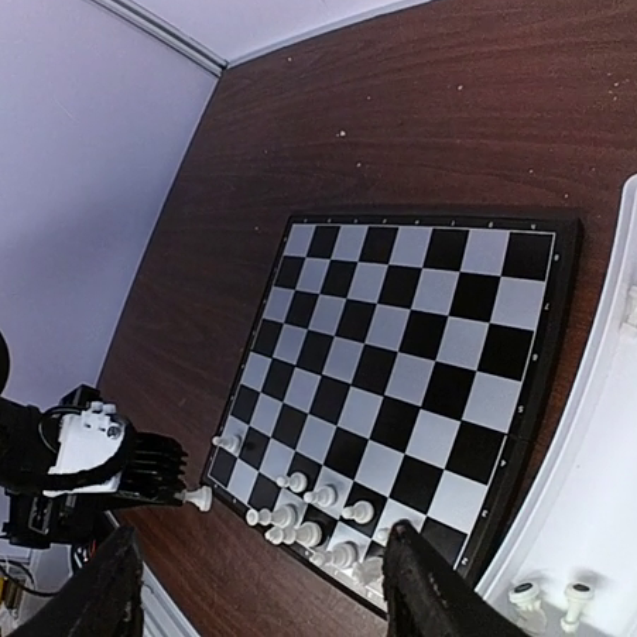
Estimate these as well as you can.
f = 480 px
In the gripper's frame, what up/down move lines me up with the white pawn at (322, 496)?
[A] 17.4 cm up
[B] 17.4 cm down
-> B
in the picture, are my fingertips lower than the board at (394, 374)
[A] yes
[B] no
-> A
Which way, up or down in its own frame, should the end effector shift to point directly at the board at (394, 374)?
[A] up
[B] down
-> B
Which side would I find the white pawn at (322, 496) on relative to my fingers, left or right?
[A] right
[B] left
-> A
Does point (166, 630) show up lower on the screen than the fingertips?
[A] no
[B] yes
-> B
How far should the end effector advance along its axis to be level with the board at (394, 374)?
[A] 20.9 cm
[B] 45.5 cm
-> A
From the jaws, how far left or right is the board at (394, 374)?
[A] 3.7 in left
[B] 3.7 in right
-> B
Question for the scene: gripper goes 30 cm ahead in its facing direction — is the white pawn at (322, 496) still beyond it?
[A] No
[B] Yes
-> A
